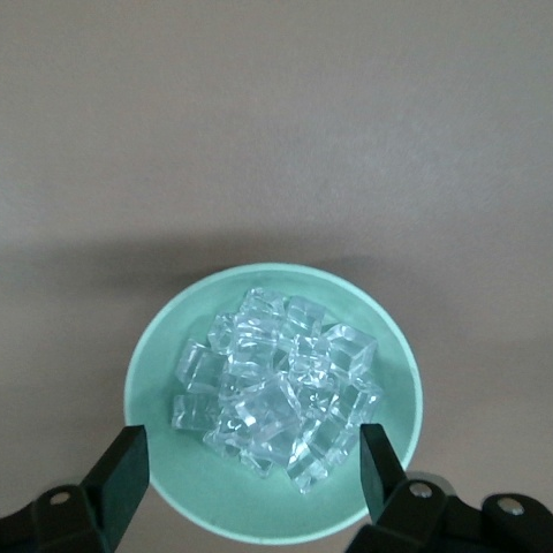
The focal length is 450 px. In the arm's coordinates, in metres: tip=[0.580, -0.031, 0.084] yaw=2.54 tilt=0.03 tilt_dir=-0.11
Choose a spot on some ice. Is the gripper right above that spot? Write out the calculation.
Ice: pixel (278, 392)
Going straight down, the gripper lands at: (264, 370)
Error right in the picture ≈ 0.008 m
Error up in the picture ≈ -0.013 m
Picture right, in the arm's axes = (cos(yaw), sin(yaw)) = (cos(2.54), sin(2.54)) = (-0.824, 0.566)
Picture up, in the arm's axes = (-sin(yaw), cos(yaw)) = (-0.566, -0.824)
Move = error right * picture right + error up * picture up = 0.008 * (-0.824, 0.566) + (-0.013) * (-0.566, -0.824) = (0.001, 0.015) m
Target = tip + move = (0.580, -0.031) + (0.001, 0.015) = (0.581, -0.016) m
Length of the move = sqrt(0.001^2 + 0.015^2) = 0.015 m
Lined up (within 0.02 m)? 0.015 < 0.02, so yes
